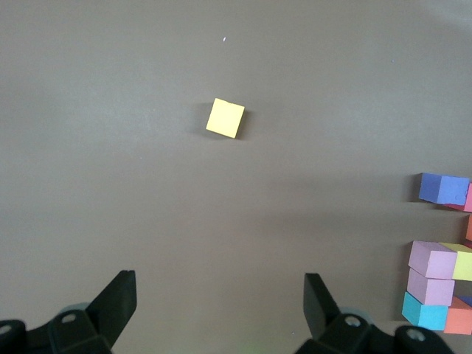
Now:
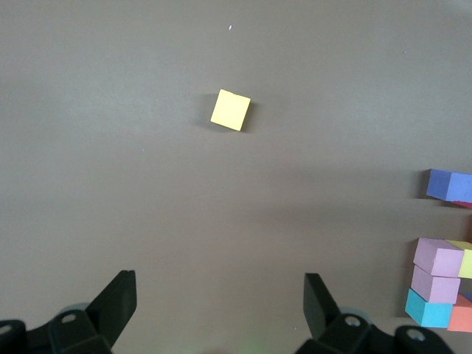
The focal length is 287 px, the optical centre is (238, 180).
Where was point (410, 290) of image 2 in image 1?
[406, 293]
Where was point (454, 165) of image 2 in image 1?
[444, 168]
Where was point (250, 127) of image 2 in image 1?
[245, 135]
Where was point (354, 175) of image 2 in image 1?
[347, 180]
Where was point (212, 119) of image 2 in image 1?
[208, 127]
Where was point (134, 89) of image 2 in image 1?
[132, 99]
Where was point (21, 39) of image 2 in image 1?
[23, 53]
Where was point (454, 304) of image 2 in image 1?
[450, 306]
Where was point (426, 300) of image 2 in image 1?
[422, 303]
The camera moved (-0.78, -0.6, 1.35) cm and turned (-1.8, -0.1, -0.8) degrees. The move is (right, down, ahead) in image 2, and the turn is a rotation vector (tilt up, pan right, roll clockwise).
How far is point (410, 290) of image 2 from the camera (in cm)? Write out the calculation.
In image 1: (406, 293)
Lens distortion: small
Corrected for the turn = (406, 293) rotated by (1.8, 0.1, 0.8) degrees = (403, 285)
Disparity in x = 403 − 410 = -7 px, too small to triangulate
Estimated depth ≈ 66.9 cm
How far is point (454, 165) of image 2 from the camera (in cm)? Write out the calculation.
In image 1: (444, 168)
Lens distortion: small
Corrected for the turn = (444, 168) rotated by (1.8, 0.1, 0.8) degrees = (445, 162)
Disparity in x = 445 − 454 = -9 px, too small to triangulate
Estimated depth ≈ 62.5 cm
